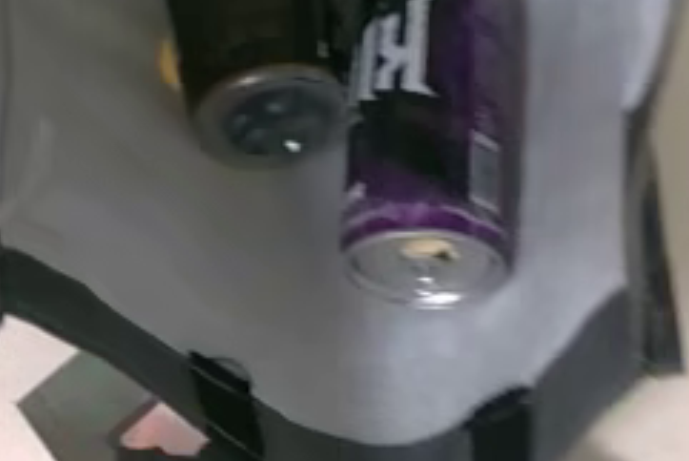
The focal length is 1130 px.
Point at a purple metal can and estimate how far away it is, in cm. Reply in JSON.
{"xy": [438, 70], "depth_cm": 37.9}
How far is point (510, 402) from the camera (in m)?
0.374
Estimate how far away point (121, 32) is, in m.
0.407
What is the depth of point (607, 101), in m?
0.413
